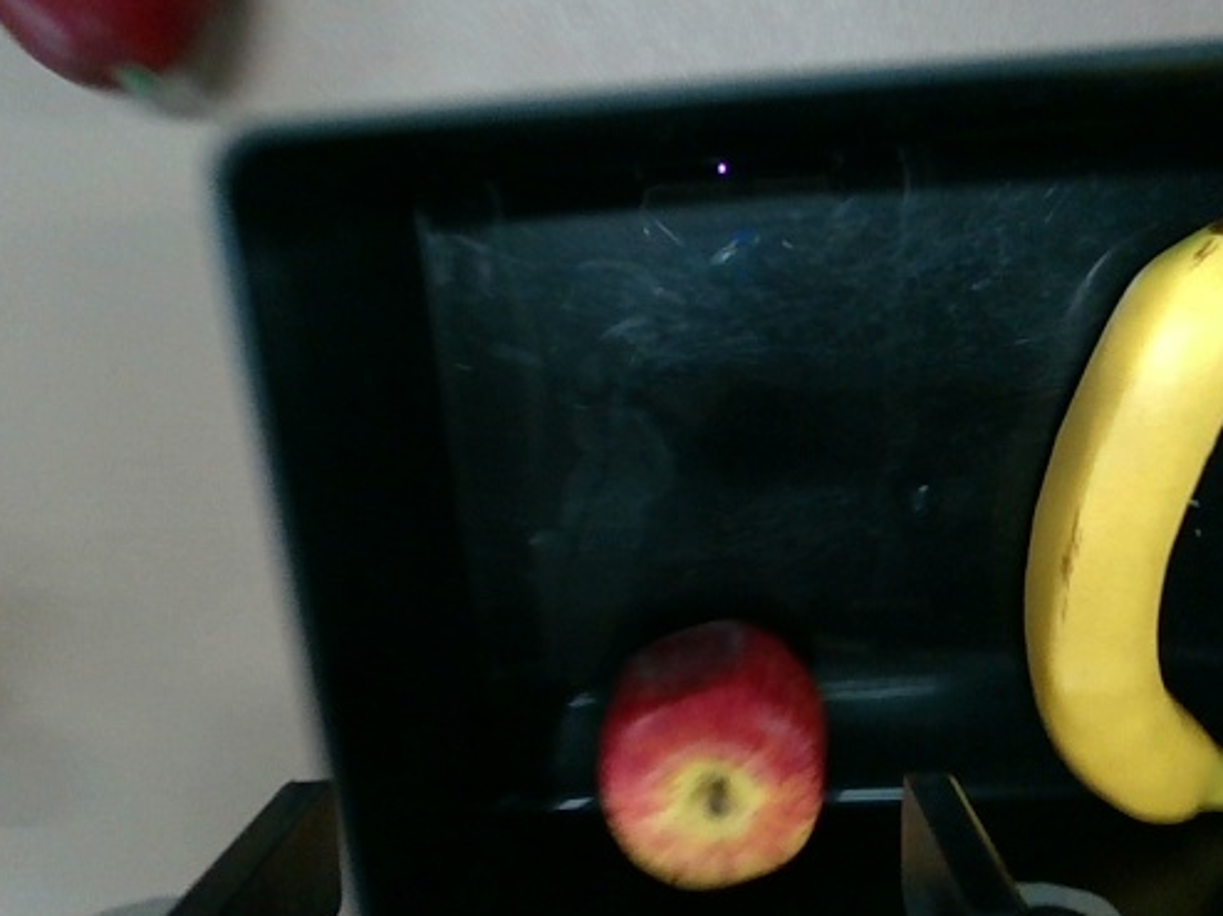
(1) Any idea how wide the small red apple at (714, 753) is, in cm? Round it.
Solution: about 6 cm
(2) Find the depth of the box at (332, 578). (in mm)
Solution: about 233 mm
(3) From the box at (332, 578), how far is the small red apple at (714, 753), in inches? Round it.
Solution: about 4 in
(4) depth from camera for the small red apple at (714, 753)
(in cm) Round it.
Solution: about 26 cm
